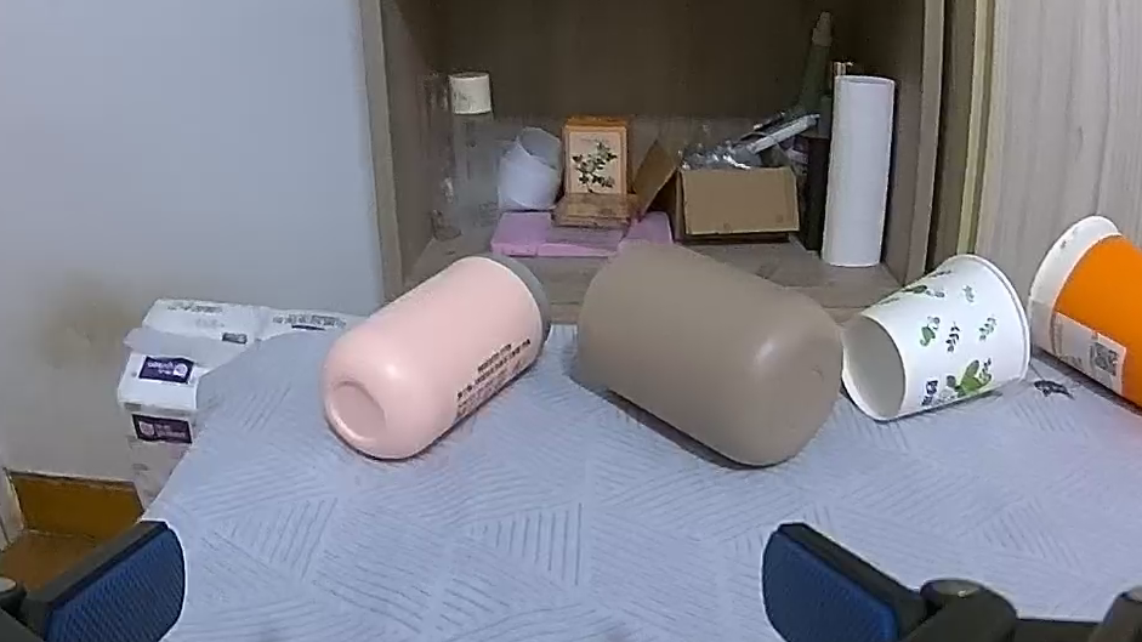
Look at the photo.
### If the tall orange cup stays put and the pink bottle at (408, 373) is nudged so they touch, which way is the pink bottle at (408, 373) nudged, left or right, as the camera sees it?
right

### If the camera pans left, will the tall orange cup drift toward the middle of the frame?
no

